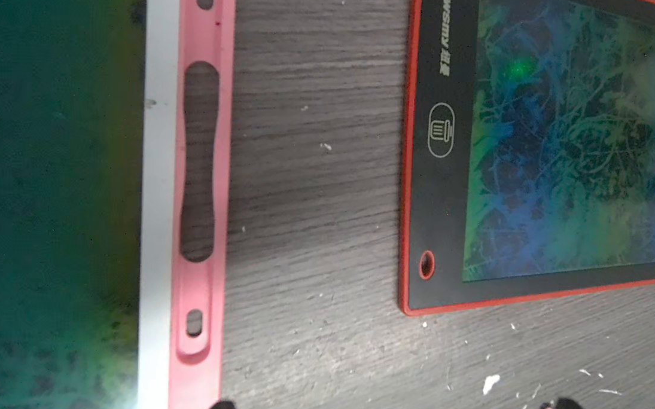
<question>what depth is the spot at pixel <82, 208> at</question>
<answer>roughly 12.7 cm</answer>
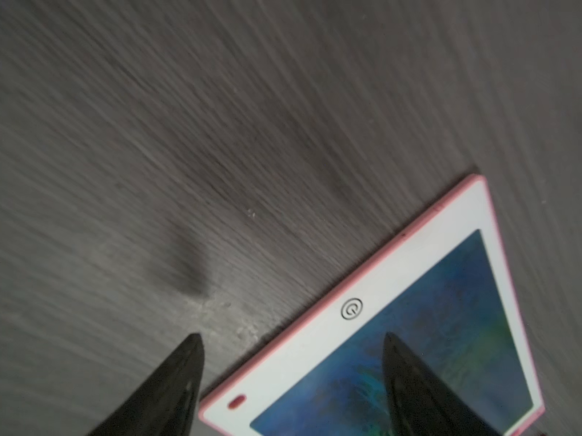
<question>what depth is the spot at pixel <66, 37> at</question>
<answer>roughly 7.0 cm</answer>
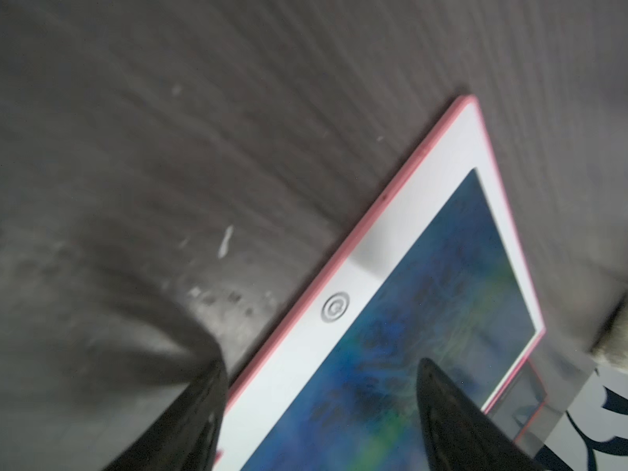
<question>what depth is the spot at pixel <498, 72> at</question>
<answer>roughly 11.3 cm</answer>
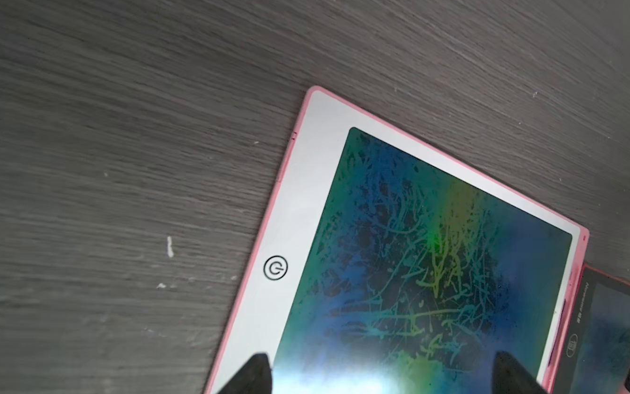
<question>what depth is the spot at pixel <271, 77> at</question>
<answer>roughly 17.5 cm</answer>
